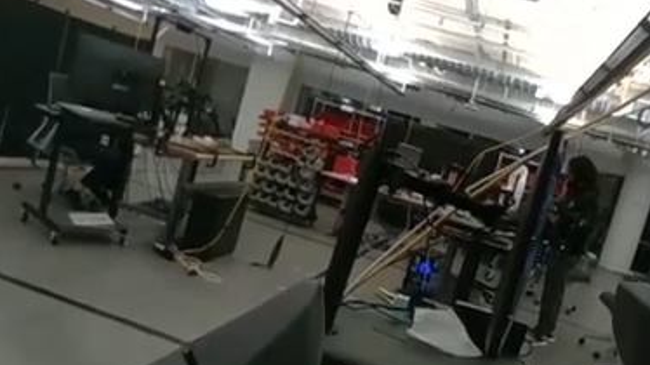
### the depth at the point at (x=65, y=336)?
About 311cm

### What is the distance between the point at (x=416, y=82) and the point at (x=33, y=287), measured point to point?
About 348cm

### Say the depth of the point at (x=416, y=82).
About 534cm

